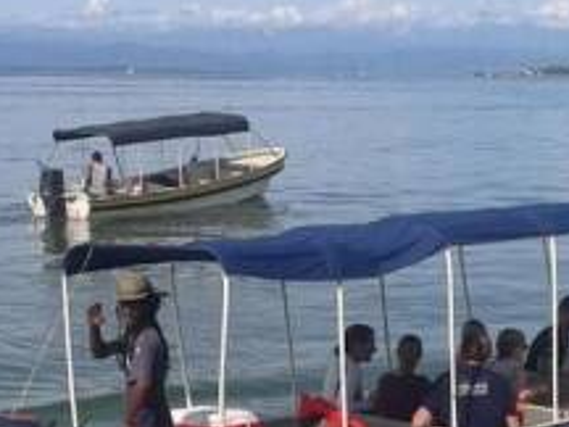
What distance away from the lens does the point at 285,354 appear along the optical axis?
2149 centimetres

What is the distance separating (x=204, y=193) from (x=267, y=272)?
29390 mm

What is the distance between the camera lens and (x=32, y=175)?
56624 mm

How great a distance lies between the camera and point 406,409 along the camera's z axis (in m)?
14.4

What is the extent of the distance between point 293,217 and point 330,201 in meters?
5.05

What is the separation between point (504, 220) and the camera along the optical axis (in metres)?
14.7

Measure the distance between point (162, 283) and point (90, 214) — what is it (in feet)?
29.9

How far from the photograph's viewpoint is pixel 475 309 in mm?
25700

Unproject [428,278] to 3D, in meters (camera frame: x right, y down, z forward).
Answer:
(2.68, 1.20, 28.67)

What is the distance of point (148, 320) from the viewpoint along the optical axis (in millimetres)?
12424

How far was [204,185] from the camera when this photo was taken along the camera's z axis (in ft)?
136

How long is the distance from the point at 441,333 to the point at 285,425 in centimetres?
920

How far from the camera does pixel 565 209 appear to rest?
1556 centimetres

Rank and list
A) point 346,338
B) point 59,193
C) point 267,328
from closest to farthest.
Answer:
point 346,338 < point 267,328 < point 59,193

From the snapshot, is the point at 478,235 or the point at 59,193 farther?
the point at 59,193

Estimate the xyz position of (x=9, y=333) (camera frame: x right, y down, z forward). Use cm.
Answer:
(-430, 188, 2438)

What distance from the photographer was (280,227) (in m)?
39.6

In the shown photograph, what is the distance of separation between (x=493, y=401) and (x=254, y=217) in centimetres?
2795

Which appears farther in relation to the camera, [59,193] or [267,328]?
[59,193]

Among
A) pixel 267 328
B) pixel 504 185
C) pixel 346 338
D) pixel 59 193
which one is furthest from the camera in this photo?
pixel 504 185

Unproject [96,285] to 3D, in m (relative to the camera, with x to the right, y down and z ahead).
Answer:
(-3.56, 1.38, 29.49)

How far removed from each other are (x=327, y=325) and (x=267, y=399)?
210 inches
